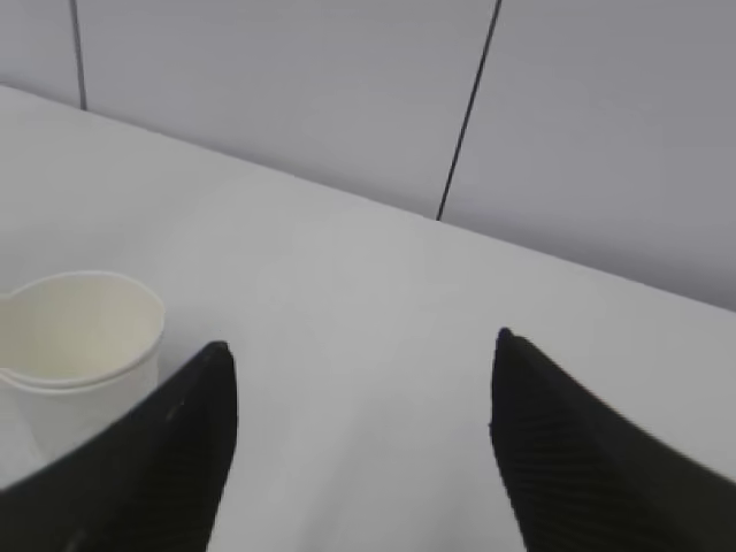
Prompt: From the fingertips, how far forward (along the gripper axis) is the cup?
[1] 22.2 centimetres [2] 14.5 centimetres
Response: 2

Prompt: Give the horizontal offset in the image from the fingertips to the cup.
[1] right: 13.9 centimetres [2] left: 13.9 centimetres
Response: 2

